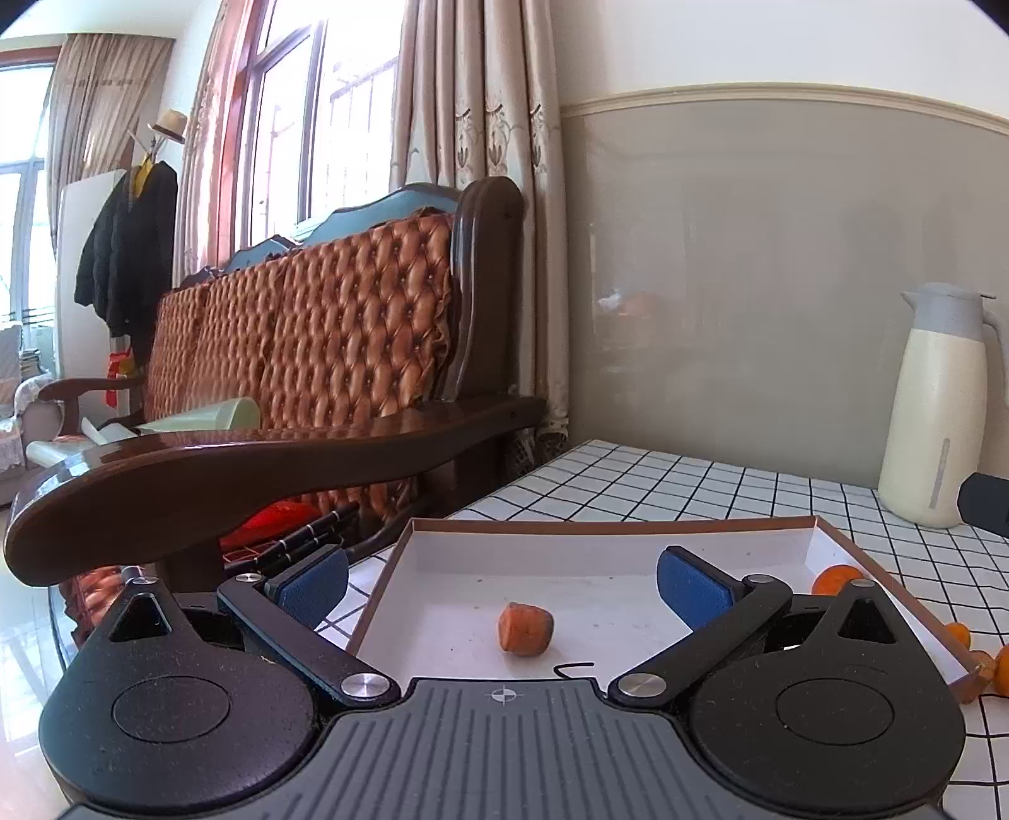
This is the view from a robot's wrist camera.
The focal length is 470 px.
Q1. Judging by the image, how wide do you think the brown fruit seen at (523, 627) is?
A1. The brown fruit seen at (523, 627): about 30 millimetres.

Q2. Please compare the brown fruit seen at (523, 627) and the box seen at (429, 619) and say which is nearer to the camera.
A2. The brown fruit is closer.

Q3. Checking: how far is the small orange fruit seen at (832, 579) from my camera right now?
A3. I'd estimate 252 millimetres.

